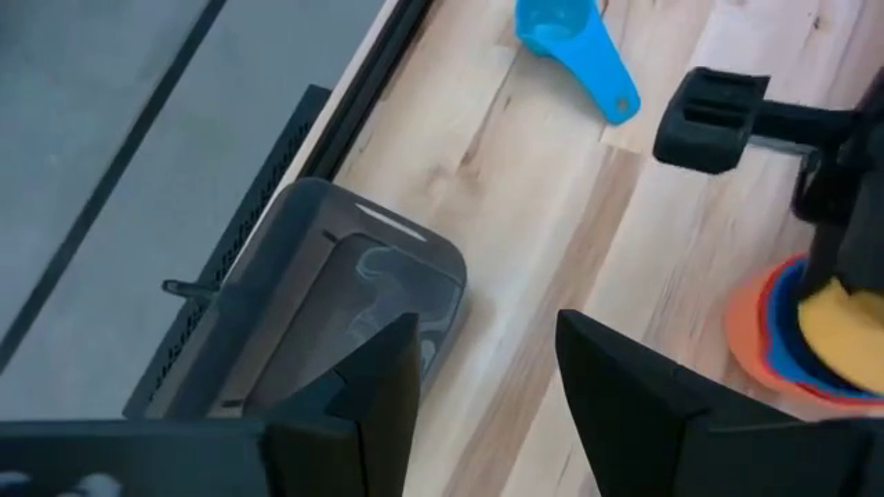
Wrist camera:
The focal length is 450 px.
- From the wrist camera, does the light blue cup at [560, 26] show up left or right of the gripper?
- right
- My hand camera: how far up or down to the light blue cup at [560, 26] from my aim? Round it.
- up: 4 inches
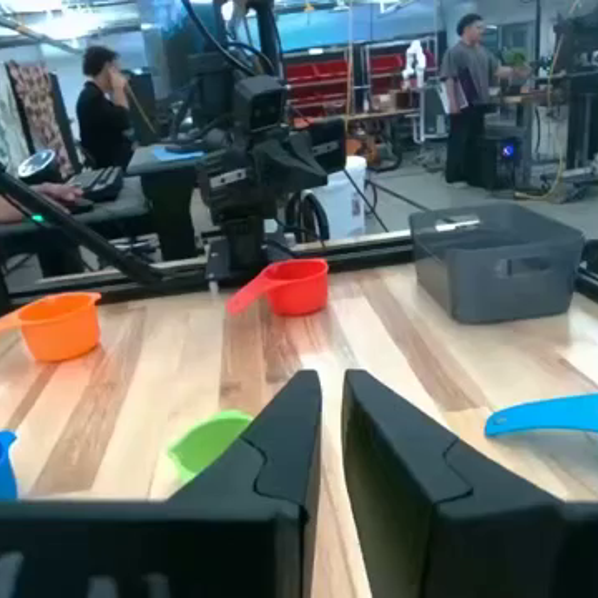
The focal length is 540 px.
- From the wrist camera, does the grey basket at [497, 256] show up left or right of the gripper?
- right
